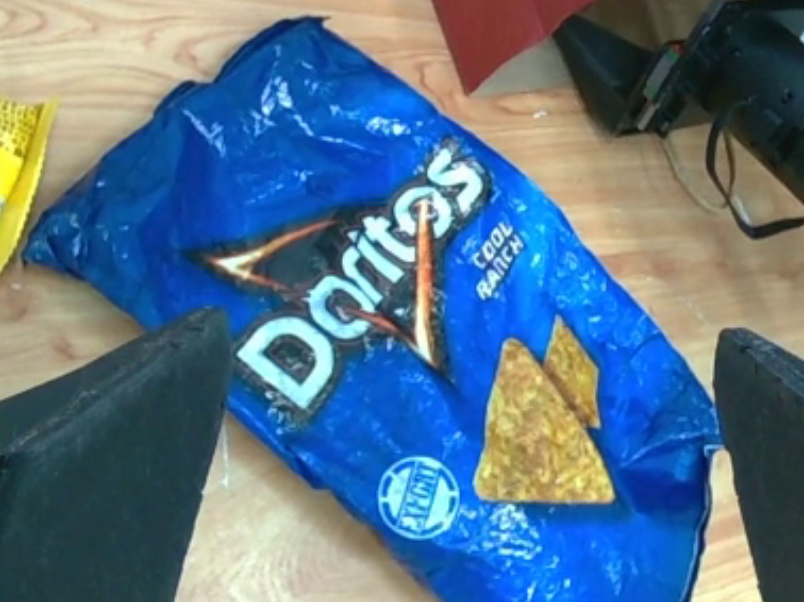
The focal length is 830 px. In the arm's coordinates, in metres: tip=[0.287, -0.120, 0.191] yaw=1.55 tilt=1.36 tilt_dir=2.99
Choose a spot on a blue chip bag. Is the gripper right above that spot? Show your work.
Blue chip bag: pixel (447, 366)
Where the gripper would land: (195, 467)
Error right in the picture: about 0.084 m
Error up in the picture: about 0.045 m
Picture right, in the arm's axes = (cos(yaw), sin(yaw)) = (cos(1.55), sin(1.55)) = (0.021, 1.000)
Picture up, in the arm's axes = (-sin(yaw), cos(yaw)) = (-1.000, 0.021)
Move = error right * picture right + error up * picture up = 0.084 * (0.021, 1.000) + 0.045 * (-1.000, 0.021) = (-0.043, 0.085) m
Goal = tip + move = (0.287, -0.120) + (-0.043, 0.085) = (0.244, -0.035) m
Distance to move = sqrt((-0.043)^2 + 0.085^2) = 0.095 m
Lined up (within 0.02 m)? 0.095 >= 0.02, so no
